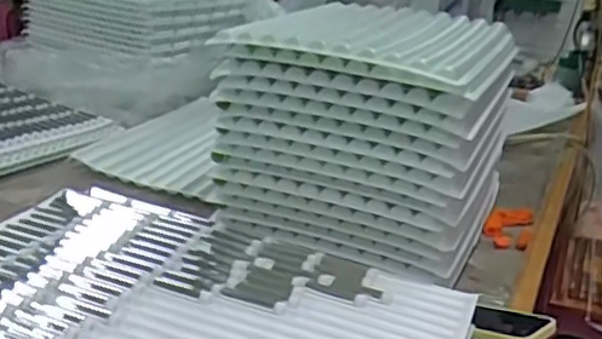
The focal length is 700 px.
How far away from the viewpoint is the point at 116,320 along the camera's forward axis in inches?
23.56

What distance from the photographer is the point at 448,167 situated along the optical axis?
0.77 meters

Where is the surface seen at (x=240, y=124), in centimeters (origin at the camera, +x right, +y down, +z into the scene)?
(-7.4, -5.5, 84.8)

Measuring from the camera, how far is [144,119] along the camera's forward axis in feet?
4.40

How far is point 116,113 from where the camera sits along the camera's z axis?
1.33m

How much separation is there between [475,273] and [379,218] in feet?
0.60

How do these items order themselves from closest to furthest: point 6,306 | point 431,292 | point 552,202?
point 6,306, point 431,292, point 552,202

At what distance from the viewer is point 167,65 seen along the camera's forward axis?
1.36 meters

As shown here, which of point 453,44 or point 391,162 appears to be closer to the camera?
point 391,162

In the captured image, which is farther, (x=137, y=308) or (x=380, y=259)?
(x=380, y=259)

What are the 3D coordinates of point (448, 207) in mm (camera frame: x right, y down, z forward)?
(165, 42, 779)

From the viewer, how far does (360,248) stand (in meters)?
0.85

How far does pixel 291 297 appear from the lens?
65.6 centimetres

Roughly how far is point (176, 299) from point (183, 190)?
1.346 ft

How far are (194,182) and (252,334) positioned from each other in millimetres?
451

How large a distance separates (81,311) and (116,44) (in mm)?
843

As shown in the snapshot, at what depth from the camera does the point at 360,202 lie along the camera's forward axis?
82.6 centimetres

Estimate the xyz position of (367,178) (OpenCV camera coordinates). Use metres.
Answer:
(0.077, 0.011, 0.811)

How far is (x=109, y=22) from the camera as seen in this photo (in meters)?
1.33

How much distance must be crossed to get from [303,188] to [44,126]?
22.46 inches

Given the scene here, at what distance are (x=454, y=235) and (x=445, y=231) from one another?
0.046 ft

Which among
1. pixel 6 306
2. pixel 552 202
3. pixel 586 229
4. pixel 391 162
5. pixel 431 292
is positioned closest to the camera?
pixel 6 306

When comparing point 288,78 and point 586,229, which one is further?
point 586,229
